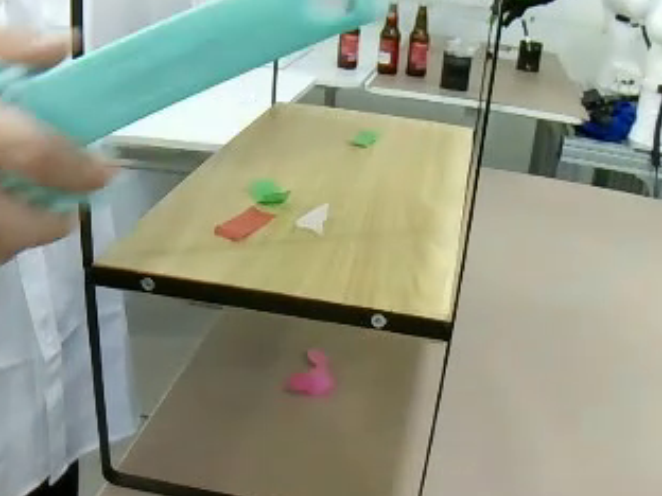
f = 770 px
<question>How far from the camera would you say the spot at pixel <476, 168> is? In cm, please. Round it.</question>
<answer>64 cm</answer>
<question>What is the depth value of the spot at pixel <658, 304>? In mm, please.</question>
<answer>793 mm</answer>
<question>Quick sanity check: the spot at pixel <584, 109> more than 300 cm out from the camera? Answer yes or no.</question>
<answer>no</answer>
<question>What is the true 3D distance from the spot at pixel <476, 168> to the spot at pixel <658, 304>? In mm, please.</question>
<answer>309 mm</answer>
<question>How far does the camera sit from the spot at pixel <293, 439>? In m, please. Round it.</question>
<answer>0.54 m</answer>
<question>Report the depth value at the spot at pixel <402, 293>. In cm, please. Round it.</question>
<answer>41 cm</answer>
